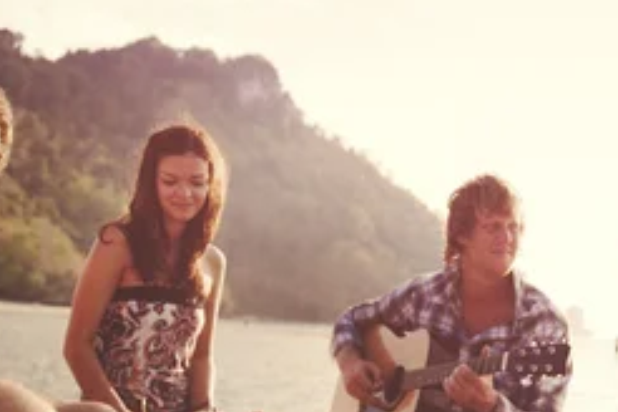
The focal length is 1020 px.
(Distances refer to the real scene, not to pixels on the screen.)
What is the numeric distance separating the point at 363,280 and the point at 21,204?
24607 mm

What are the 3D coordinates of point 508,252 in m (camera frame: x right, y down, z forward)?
(1.12, 0.26, 5.67)

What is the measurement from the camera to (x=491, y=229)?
5670 mm

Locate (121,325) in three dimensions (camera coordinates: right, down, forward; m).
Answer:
(-1.03, 0.67, 5.88)

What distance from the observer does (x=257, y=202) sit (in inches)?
3063

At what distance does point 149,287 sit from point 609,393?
712 inches

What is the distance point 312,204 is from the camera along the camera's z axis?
7830 centimetres

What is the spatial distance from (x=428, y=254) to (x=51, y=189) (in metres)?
27.2

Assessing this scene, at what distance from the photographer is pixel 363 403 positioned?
252 inches

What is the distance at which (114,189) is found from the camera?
64.0 metres

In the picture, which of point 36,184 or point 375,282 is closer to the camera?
point 36,184

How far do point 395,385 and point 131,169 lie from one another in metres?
2.01

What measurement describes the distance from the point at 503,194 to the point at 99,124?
71.0m

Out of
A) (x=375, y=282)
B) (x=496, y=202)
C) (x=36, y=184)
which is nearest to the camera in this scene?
(x=496, y=202)

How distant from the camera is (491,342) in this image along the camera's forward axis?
19.1 feet

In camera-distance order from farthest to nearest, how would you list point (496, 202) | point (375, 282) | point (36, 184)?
1. point (375, 282)
2. point (36, 184)
3. point (496, 202)

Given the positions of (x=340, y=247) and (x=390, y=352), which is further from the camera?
(x=340, y=247)

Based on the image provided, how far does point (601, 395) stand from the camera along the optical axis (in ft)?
68.6

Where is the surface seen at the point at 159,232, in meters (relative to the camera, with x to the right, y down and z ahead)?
(-0.82, 0.16, 5.93)

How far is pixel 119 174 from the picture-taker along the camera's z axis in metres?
69.8

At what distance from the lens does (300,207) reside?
77.5 m

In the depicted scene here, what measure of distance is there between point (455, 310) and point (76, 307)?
2.14 metres

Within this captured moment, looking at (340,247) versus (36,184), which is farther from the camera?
(340,247)
